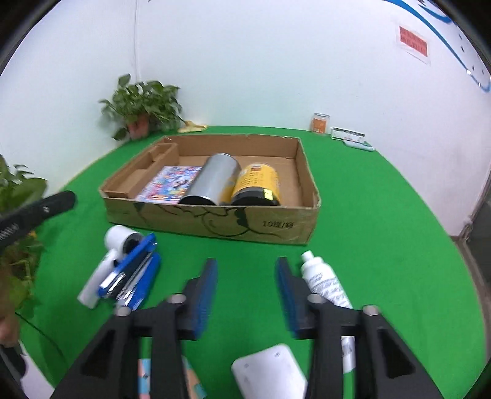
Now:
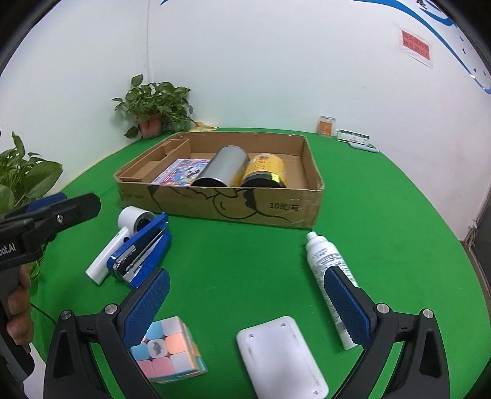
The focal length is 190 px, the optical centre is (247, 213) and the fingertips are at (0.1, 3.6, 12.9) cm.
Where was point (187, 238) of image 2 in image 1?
[176, 260]
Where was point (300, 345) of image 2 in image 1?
[295, 373]
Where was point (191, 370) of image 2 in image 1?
out of view
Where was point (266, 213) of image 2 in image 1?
[259, 231]
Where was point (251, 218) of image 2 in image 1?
[243, 236]
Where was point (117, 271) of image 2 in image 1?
[109, 298]
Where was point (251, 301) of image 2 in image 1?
[245, 328]
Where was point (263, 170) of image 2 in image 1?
[255, 185]
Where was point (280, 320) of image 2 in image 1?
[275, 349]
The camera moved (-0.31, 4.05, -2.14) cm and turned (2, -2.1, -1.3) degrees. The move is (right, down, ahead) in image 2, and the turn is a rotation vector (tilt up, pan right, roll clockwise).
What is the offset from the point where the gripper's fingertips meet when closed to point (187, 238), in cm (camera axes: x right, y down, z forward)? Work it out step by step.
In image 1: (176, 260)
Lens distortion: too large to triangulate
Depth ≈ 31.7 cm
Right of the camera ≈ -10.4 cm
Down from the camera ≈ 4.3 cm
Offset = (right, down, depth) − fingertips = (-10.4, 4.3, 31.7) − (0.1, 3.6, 12.9) = (-10.5, 0.7, 18.8) cm
Between the fingers? no
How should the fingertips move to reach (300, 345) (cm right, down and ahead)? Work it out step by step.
In image 1: (295, 373)
Lens distortion: too large to triangulate
Depth ≈ 15.9 cm
Right of the camera ≈ 5.7 cm
Down from the camera ≈ 13.9 cm
Offset = (right, down, depth) − fingertips = (5.7, 13.9, 15.9) − (0.1, 3.6, 12.9) = (5.6, 10.3, 3.0) cm
Between the fingers? no
